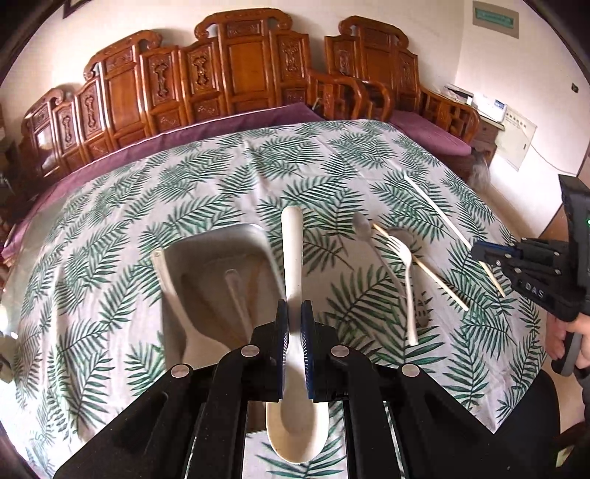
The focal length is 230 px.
Tell me the distance between the camera and the spot at (434, 235). Answer in mm. A rough figure will do. Leave out the unit.
324
distance camera the spot at (428, 362)
Answer in mm. A rough figure will do. Leave out the unit.
201
Need to know the nearer one: the spot at (320, 79) or the spot at (149, 266).
spot at (149, 266)
How far does the spot at (306, 88) lie from the point of view of this shot? Answer in mm. A rough figure will do. Leave out the unit.
1036
Estimate how far the spot at (435, 260) lies from the spot at (306, 88) in the physical scene. Answer in mm. A rough figure will do. Leave out the unit.
1196
